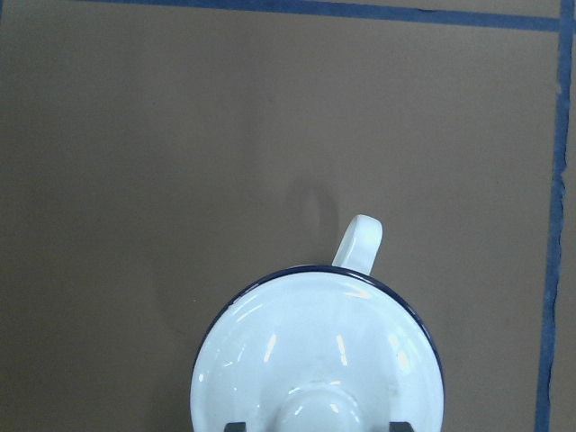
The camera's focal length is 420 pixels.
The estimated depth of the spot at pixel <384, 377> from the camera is 17 cm.
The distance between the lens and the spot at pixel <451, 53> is 29 cm.
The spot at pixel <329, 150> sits 29 cm from the camera.
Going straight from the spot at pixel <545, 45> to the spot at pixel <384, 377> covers 26 cm.
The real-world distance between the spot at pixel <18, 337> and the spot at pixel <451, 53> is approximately 36 cm.
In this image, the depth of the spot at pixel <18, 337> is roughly 29 cm.
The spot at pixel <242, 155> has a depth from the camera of 29 cm.
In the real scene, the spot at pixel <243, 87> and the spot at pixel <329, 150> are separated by 7 cm, point to point.
